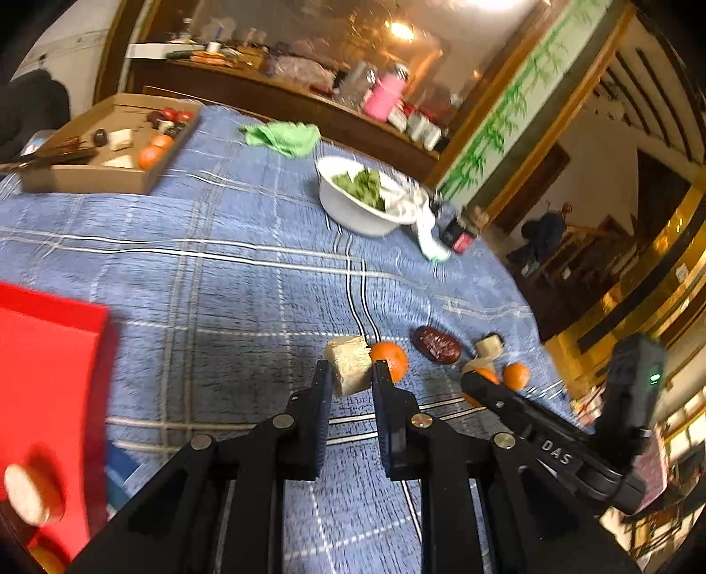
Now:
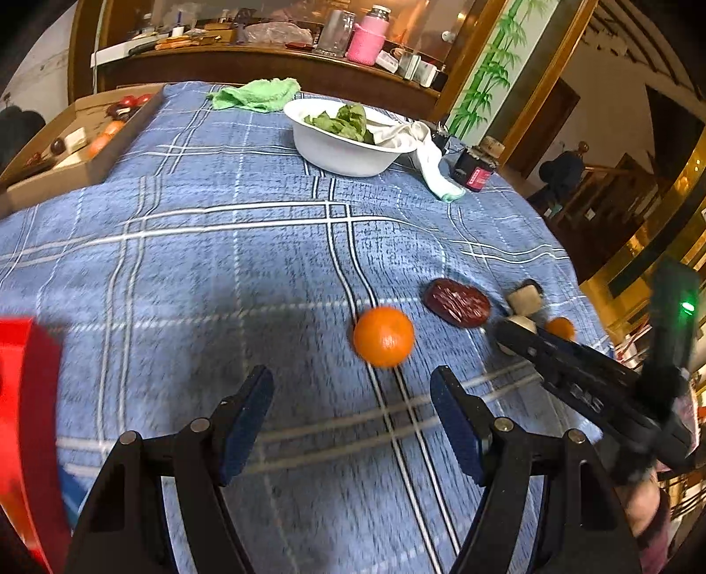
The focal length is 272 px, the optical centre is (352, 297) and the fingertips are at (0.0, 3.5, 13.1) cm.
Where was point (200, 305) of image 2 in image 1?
[253, 324]
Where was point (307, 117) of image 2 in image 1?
[335, 177]
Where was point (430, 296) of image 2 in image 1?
[417, 338]
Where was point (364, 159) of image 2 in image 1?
[375, 222]
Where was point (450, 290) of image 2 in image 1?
[432, 335]
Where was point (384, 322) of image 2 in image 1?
[390, 352]
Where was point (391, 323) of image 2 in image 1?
[394, 354]
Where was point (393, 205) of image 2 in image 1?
[393, 264]
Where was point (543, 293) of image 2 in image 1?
[505, 343]
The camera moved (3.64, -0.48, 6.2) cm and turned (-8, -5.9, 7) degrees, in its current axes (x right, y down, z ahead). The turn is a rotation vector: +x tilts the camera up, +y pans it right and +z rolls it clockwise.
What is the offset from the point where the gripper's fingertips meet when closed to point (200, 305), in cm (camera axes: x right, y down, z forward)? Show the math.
In image 1: (253, 324)
Lens distortion: too large to triangulate
Estimated depth: about 13.9 cm
Right of the camera: about -8.8 cm
Down from the camera: about 0.5 cm
Offset = (right, down, depth) - fingertips = (-8.8, 0.5, 13.9) - (0.0, 3.5, 13.1) = (-8.8, -3.0, 0.8) cm
If I closed now, would that point be between the fingertips? no
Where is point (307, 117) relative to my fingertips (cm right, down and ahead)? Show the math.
In image 1: (335, 177)
Lens distortion: too large to triangulate
Estimated depth: about 22.8 cm
Right of the camera: about -4.5 cm
Down from the camera: about -18.2 cm
Offset = (right, down, depth) - fingertips = (-4.5, -18.2, 22.8) - (0.0, 3.5, 13.1) = (-4.5, -21.7, 9.7) cm
If I closed now, would that point be between the fingertips? no
